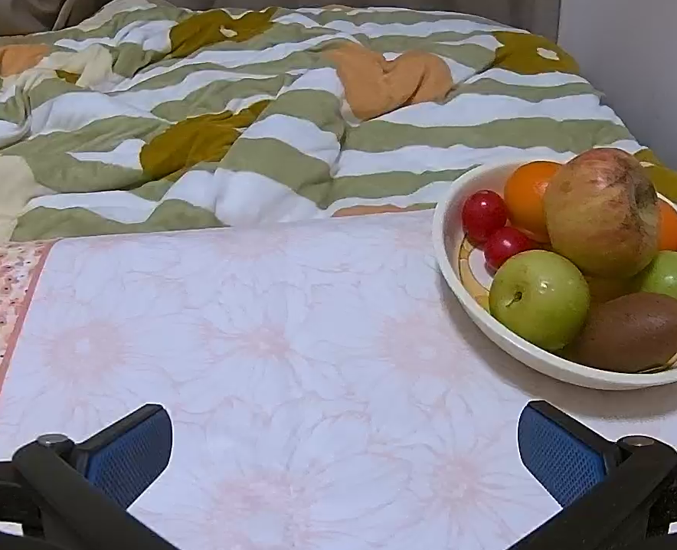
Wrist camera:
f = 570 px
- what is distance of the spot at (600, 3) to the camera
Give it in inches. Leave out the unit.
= 42.2
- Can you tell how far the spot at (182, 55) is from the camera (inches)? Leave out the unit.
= 41.2
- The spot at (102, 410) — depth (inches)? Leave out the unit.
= 10.9
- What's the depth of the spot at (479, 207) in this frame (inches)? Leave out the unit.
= 13.8
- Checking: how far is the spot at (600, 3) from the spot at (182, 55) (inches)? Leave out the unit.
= 35.6
